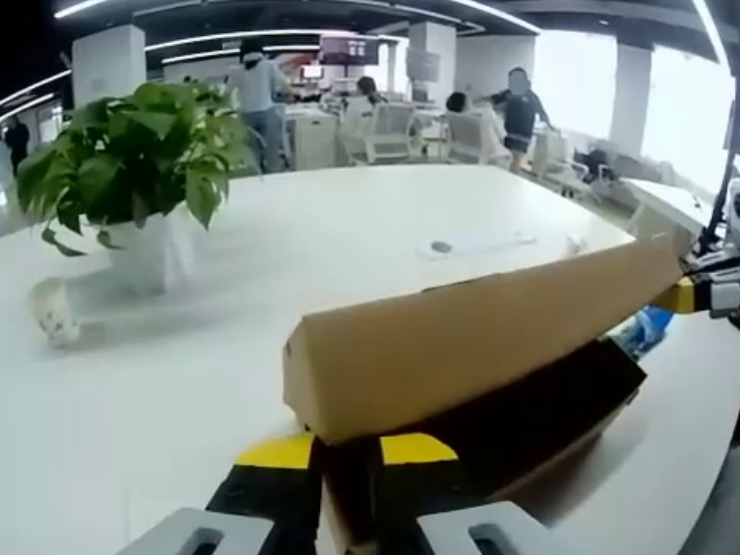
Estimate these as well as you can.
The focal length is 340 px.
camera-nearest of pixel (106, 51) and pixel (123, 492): Pixel (123, 492).
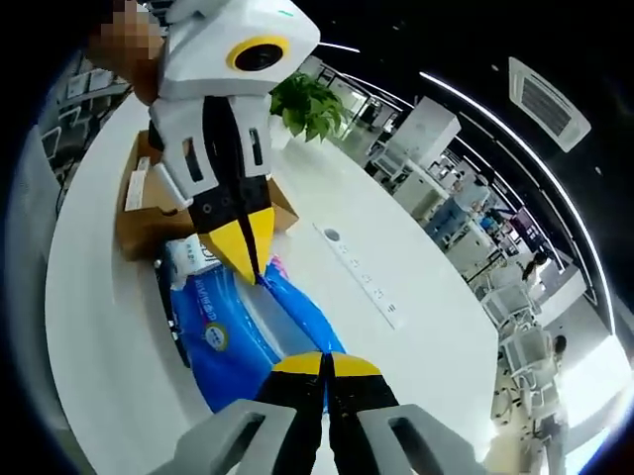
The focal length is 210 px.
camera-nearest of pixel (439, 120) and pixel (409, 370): Pixel (409, 370).
